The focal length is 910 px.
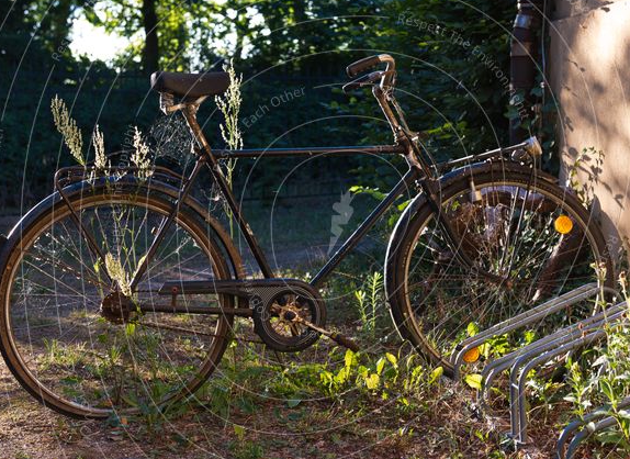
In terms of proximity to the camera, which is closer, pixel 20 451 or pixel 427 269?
pixel 20 451

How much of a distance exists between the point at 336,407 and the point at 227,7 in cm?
644

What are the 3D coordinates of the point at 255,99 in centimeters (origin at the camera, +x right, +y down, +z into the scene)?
(-60, -132, 923)

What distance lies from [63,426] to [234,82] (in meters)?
1.44

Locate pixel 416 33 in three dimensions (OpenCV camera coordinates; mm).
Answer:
(596, -1149, 5331)

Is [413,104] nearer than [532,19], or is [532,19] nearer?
[532,19]

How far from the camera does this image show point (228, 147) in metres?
3.73

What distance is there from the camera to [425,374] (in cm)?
370

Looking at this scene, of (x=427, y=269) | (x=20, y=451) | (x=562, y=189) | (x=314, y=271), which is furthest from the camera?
(x=314, y=271)

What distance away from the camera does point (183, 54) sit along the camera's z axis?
1016 cm

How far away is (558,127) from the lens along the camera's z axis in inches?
168

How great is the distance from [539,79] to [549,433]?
190 centimetres

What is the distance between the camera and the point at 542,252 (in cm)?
402

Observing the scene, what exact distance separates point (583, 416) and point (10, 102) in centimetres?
767

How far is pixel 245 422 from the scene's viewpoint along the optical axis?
11.0 ft

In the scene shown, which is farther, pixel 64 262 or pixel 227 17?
pixel 227 17

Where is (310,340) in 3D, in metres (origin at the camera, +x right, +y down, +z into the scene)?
(-0.02, 0.43, 3.46)

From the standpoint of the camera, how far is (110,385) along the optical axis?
3.65 m

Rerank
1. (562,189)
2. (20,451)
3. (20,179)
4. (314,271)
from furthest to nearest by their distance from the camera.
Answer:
(20,179)
(314,271)
(562,189)
(20,451)

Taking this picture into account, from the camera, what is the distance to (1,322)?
10.6 feet

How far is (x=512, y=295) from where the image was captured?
394 cm

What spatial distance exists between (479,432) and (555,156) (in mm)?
1729

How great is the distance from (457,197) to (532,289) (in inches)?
27.1
